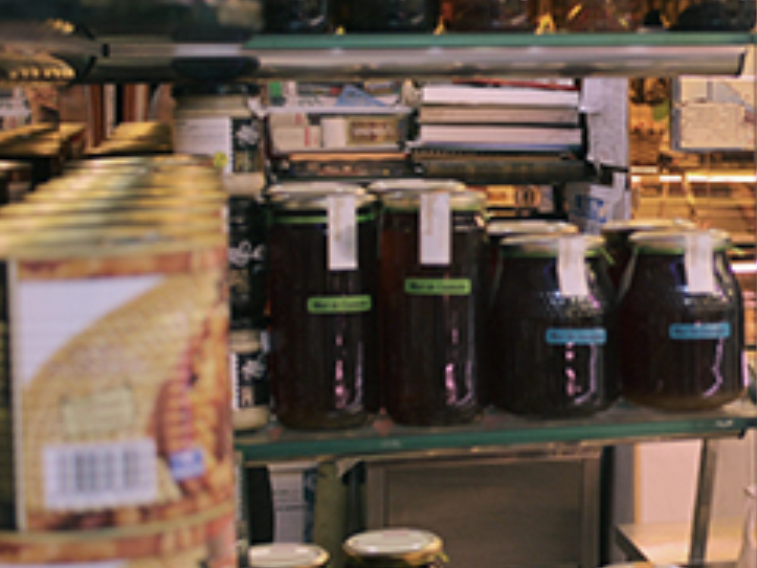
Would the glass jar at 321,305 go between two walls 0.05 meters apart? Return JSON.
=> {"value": false}
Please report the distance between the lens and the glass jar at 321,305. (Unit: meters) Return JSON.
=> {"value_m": 1.53}
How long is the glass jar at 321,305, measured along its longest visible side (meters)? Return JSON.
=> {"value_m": 0.18}
